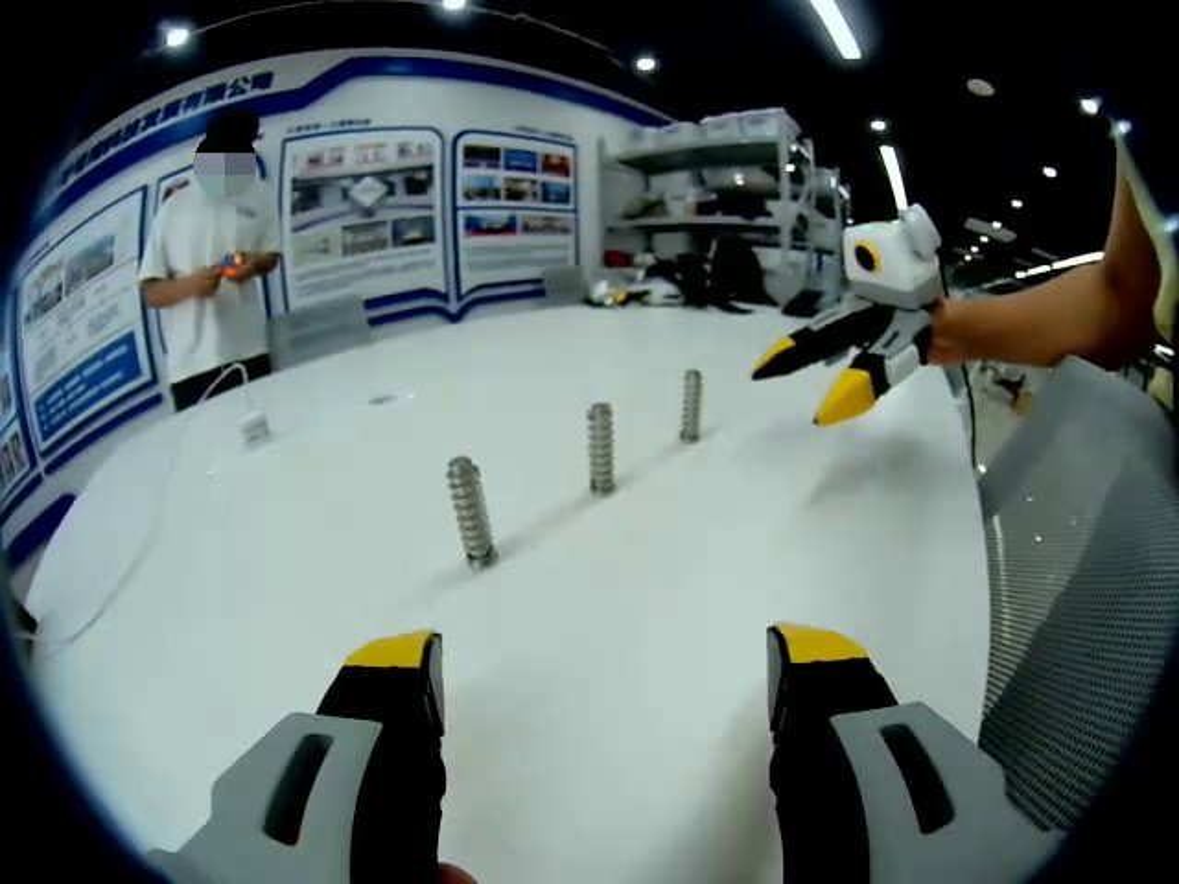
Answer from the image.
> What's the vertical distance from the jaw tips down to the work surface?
35 millimeters
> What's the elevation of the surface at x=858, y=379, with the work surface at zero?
82 millimeters
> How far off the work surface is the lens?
140 millimeters
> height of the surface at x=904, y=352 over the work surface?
106 millimeters
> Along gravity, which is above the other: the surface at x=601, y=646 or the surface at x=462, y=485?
the surface at x=462, y=485
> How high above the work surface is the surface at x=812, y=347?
87 millimeters
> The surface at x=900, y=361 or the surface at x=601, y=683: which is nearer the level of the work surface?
the surface at x=601, y=683
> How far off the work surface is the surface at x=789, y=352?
80 millimeters
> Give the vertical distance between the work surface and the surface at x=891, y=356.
101 millimeters
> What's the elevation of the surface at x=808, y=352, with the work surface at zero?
82 millimeters
